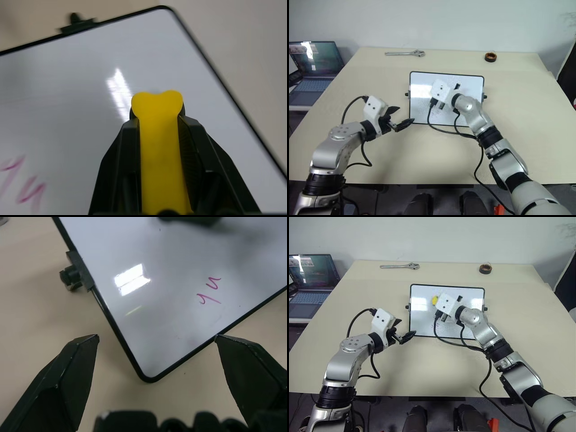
Seen from the camera, the point at column 239, row 128 lies further off than the point at column 237, row 184 by about 0.06 metres.
The distance of the point at column 239, row 128 from the eraser @ column 158, row 135 is about 0.07 metres.
Relative to the camera, the point at column 177, row 192 sits at a depth of 0.08 metres.
